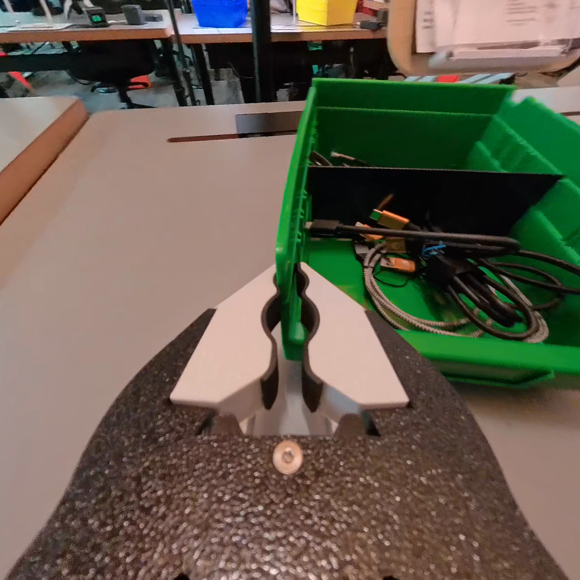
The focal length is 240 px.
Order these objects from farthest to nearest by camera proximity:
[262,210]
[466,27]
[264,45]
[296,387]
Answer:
1. [264,45]
2. [466,27]
3. [262,210]
4. [296,387]

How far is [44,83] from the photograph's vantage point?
2876mm

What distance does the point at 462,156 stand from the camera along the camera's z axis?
12.07 inches

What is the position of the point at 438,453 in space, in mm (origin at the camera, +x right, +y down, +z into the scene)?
(33, 36, 54)

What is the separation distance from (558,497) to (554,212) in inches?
7.86

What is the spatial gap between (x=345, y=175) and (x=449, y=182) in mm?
90

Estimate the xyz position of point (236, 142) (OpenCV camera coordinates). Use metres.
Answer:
(-0.089, -0.246, 0.405)

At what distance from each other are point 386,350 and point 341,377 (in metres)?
0.019

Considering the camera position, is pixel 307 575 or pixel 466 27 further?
pixel 466 27

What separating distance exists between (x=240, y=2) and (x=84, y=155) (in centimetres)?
156.0

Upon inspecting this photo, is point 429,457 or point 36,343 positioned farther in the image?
point 36,343

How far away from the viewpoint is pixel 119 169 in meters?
0.347

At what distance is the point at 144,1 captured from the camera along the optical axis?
87.53 inches

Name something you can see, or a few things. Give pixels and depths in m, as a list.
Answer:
- dark cutout (266,122): 0.456 m
- yellow box (326,11): 1.256 m
- black divider (439,194): 0.219 m
- blue box (220,12): 1.211 m
- green bin (408,135): 0.298 m
- beige table (141,220): 0.278 m

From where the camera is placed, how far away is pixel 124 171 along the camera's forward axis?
1.128 feet

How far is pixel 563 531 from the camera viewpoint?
0.407ft

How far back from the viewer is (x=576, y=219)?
0.596ft

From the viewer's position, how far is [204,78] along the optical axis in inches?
60.15
